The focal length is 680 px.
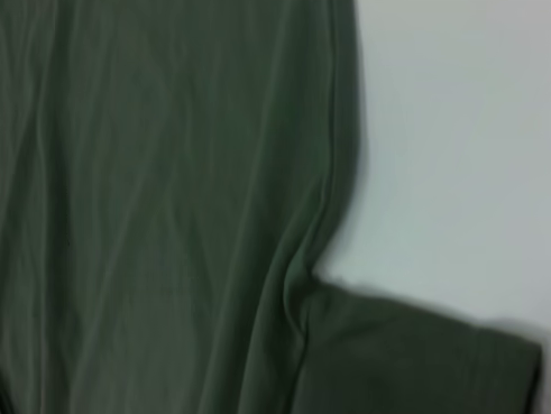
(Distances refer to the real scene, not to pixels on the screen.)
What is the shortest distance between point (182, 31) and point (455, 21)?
18.1cm

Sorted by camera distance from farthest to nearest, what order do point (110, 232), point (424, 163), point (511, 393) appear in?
point (110, 232) > point (424, 163) > point (511, 393)

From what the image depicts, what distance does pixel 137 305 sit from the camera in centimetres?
37.4

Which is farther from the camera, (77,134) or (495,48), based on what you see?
(77,134)

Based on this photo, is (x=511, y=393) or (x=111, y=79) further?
(x=111, y=79)

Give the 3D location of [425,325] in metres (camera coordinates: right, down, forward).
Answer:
(0.052, 0.041, 0.235)

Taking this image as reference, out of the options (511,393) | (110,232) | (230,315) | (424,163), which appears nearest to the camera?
(511,393)

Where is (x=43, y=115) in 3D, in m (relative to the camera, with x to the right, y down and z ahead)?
(-0.165, -0.065, 0.490)

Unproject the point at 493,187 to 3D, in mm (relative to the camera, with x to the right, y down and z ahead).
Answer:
(72, -6, 227)

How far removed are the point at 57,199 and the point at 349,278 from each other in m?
0.26

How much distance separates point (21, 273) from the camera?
494 millimetres

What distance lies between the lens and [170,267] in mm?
357

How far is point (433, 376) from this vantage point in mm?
227

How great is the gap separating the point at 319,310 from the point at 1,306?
0.33 m

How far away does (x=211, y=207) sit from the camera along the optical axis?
338mm

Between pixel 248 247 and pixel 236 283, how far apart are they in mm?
17

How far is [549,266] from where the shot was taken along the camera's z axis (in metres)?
0.21

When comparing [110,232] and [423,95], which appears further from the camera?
[110,232]

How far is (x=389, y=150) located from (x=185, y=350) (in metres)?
0.15

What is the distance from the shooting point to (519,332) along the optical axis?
0.21 metres

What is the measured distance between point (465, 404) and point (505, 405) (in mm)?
13

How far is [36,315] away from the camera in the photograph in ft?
1.52

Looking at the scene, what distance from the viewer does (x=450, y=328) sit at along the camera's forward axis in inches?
8.97
